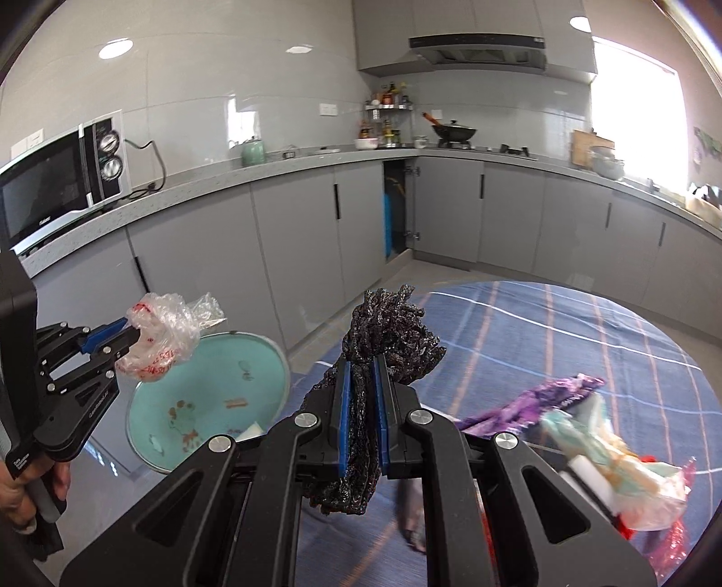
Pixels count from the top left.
What's the camera's distance to the black crumpled bag at (387, 330)?
=> 130 mm from the camera.
Depth to the plaid bench at (563, 334), please.
=> It's roughly 287 mm from the lens.
Compute the depth of pixel (148, 361) in camera coordinates.
=> The depth is 190 mm.
